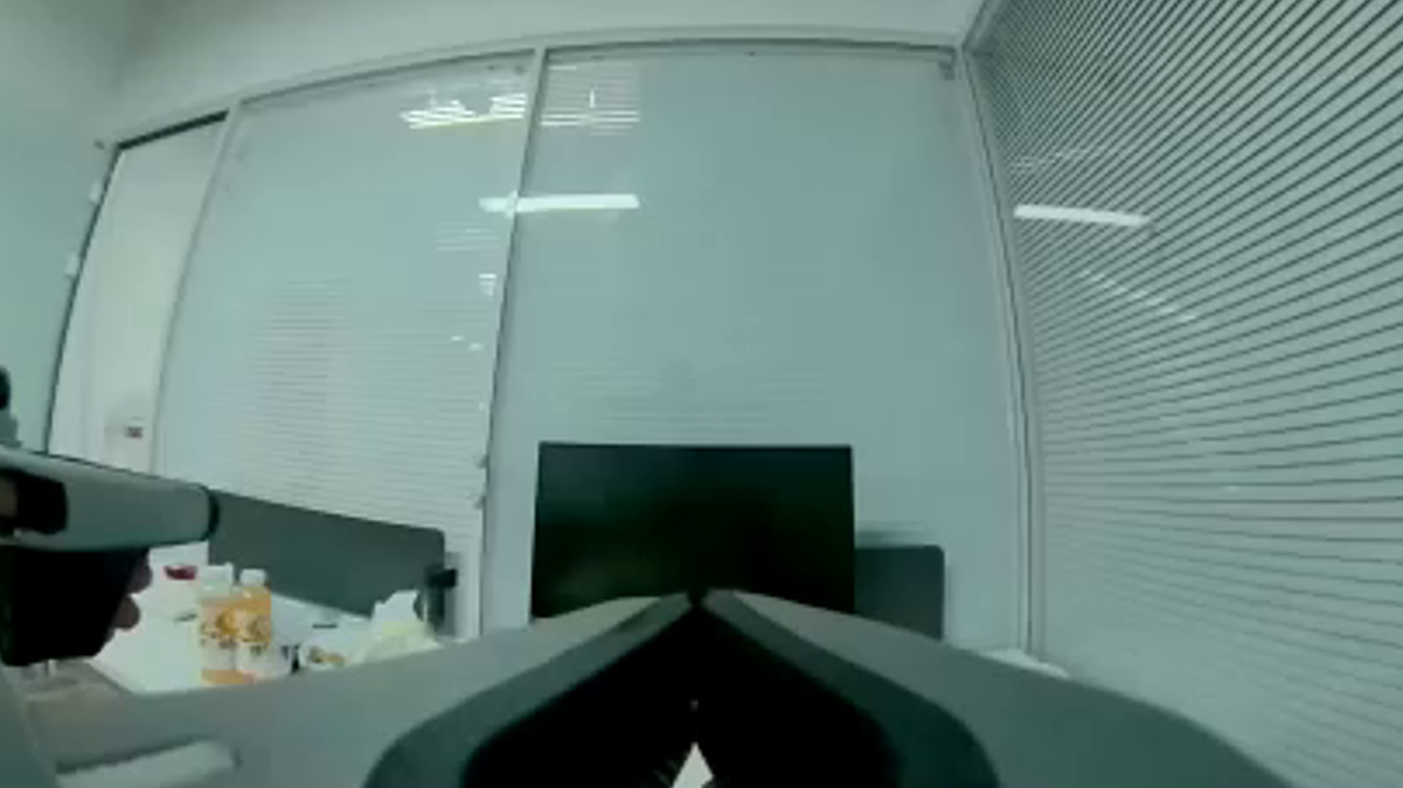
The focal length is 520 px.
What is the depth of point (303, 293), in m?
1.24
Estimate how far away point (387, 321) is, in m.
1.21
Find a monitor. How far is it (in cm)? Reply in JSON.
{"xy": [696, 529], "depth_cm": 92.3}
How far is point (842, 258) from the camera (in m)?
1.18
